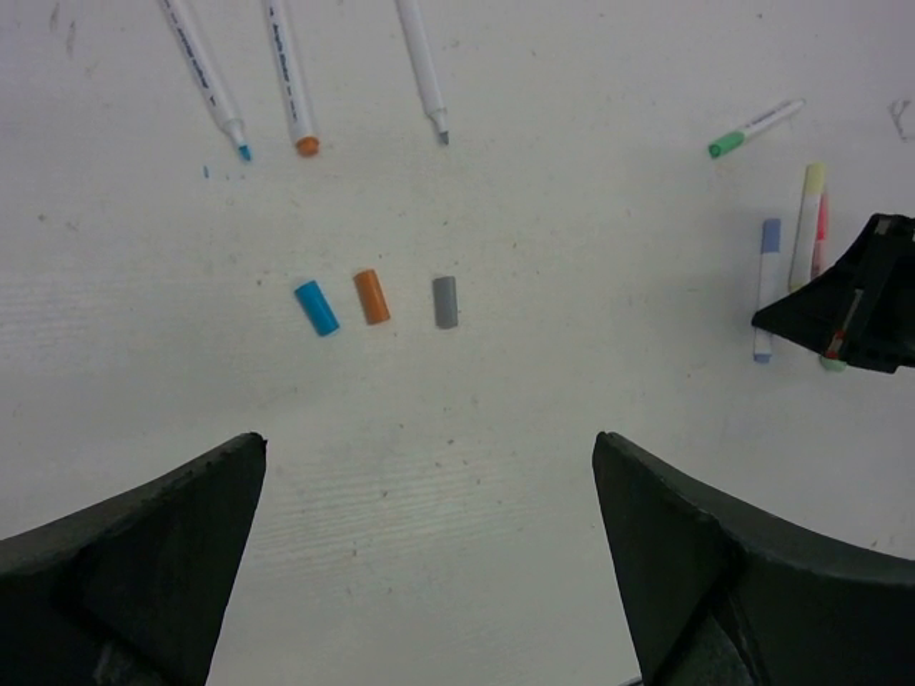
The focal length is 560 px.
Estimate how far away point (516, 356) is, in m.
0.36
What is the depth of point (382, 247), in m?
0.33
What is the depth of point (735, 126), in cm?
46.2
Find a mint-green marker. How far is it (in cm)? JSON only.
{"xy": [764, 122], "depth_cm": 47.2}
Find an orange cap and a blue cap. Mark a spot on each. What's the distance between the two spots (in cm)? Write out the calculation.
Orange cap: at (366, 279), depth ≈ 32.1 cm
Blue cap: at (309, 296), depth ≈ 30.7 cm
Difference across the image ≈ 3.1 cm
Depth difference = 32.1 - 30.7 = 1.4 cm
Distance = √(difference across the image² + depth difference²) = √(3.1² + 1.4²) = 3.4 cm
